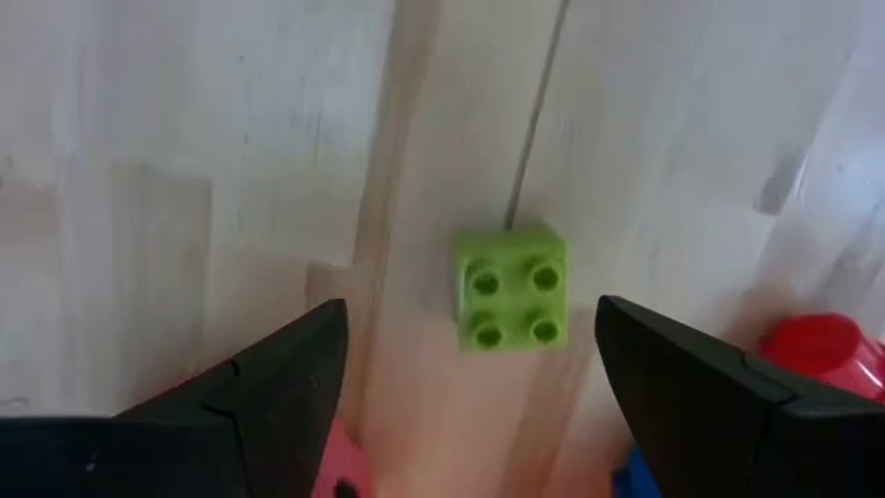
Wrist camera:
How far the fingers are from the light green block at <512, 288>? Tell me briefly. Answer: 2.2 centimetres from the fingertips.
